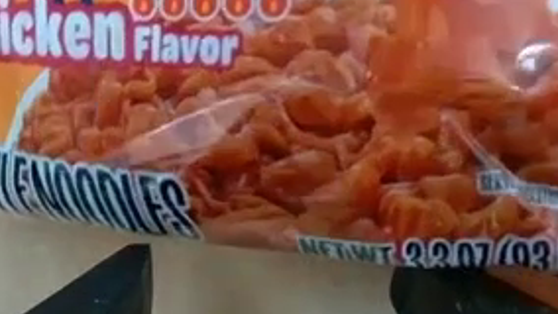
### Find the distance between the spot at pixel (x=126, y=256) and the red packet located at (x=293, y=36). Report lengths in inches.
1.7

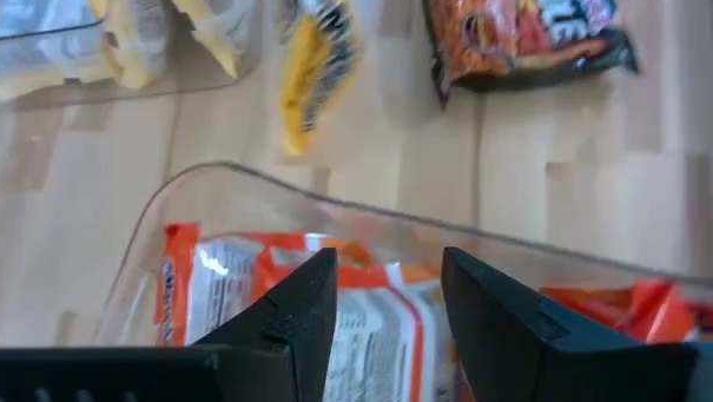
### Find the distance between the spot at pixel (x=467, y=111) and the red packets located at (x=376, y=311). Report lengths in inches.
5.9

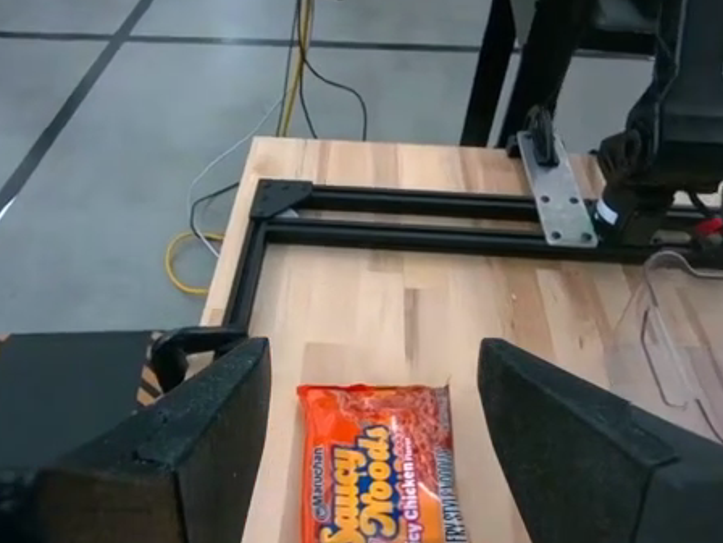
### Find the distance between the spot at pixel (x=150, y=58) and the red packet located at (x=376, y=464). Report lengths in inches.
100.6

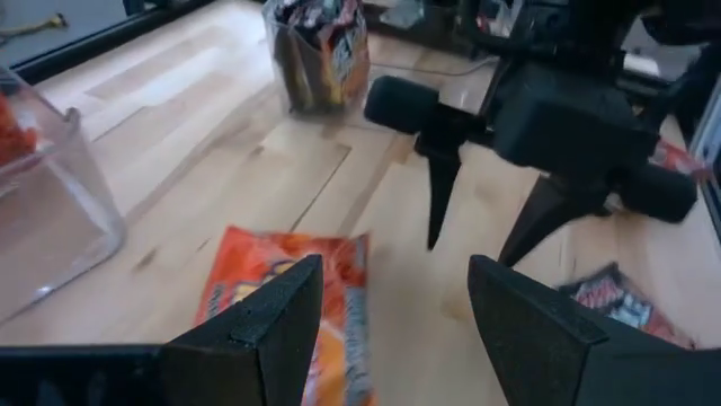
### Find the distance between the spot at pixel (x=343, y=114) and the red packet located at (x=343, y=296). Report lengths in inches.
10.1

